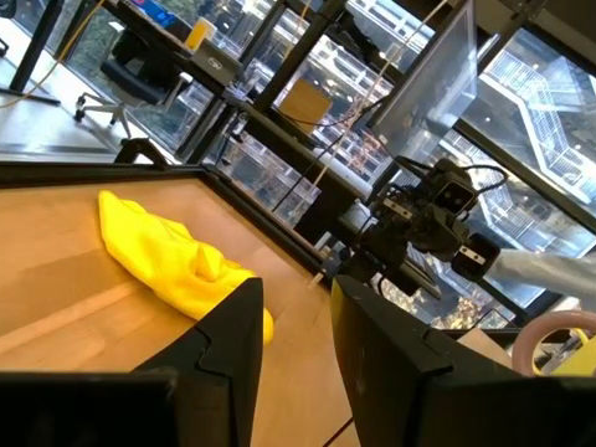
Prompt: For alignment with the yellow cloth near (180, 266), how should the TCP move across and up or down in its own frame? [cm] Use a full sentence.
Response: To line the gripper up with the yellow cloth near (180, 266) in its own frame, it should move 8.5 centimeters left and 11.4 centimeters down.

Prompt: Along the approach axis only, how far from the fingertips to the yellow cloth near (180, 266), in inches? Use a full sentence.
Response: The axial distance from the jaws to the yellow cloth near (180, 266) is 10.2 inches.

